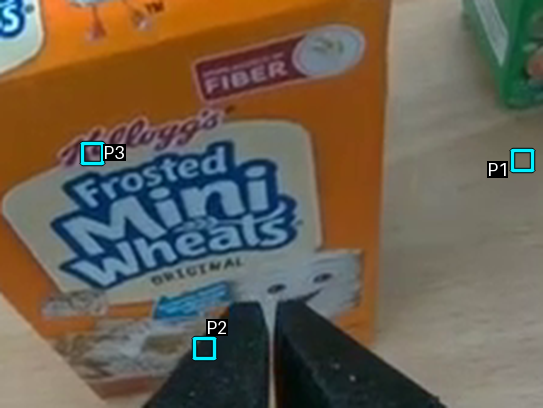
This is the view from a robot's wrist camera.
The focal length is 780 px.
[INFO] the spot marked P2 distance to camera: 8.8 centimetres
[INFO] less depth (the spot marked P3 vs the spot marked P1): The spot marked P3
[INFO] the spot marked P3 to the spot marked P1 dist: 14.9 centimetres
